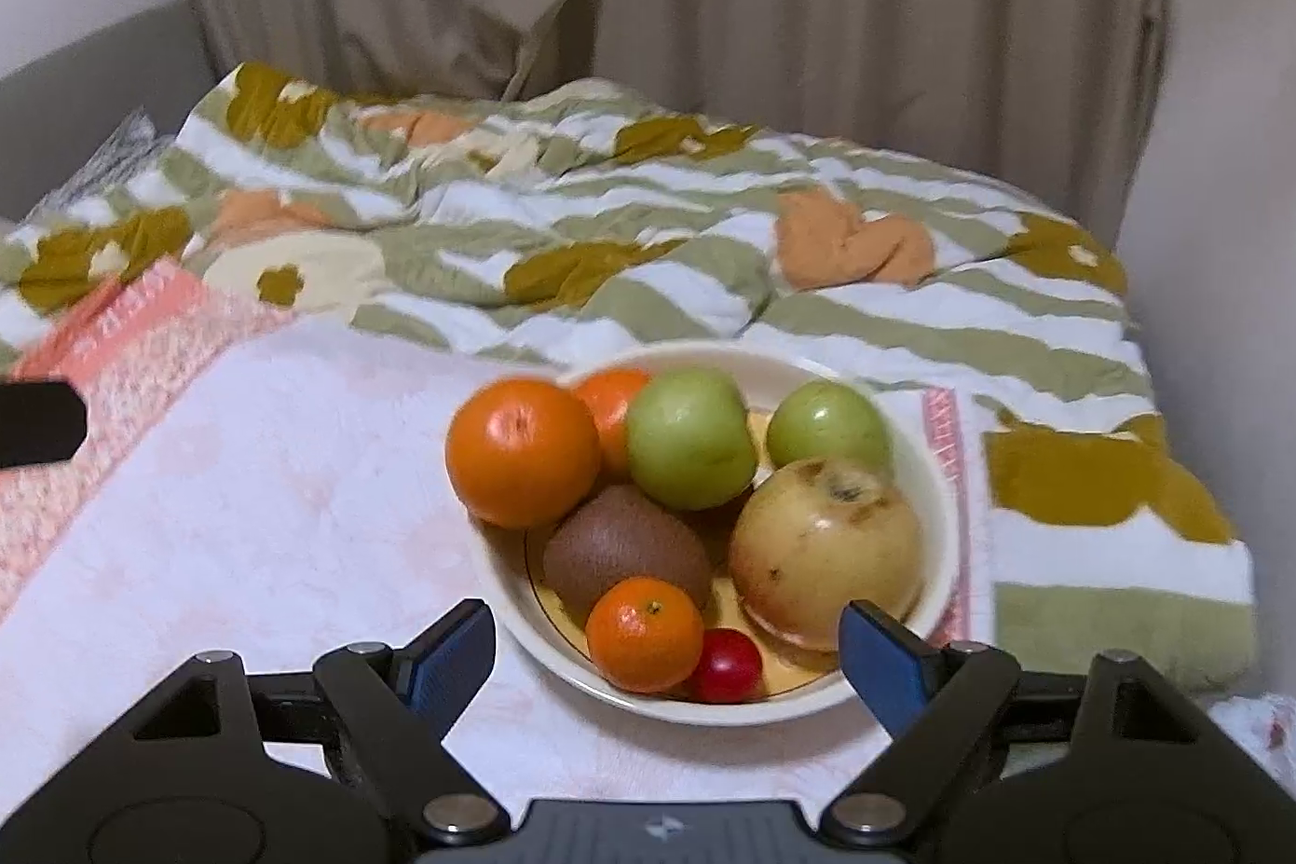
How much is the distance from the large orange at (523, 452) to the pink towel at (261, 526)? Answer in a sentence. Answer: It comes to 16.5 cm.
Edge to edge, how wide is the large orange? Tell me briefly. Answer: Around 5.9 cm across.
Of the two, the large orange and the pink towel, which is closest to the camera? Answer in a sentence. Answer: The large orange is closest.
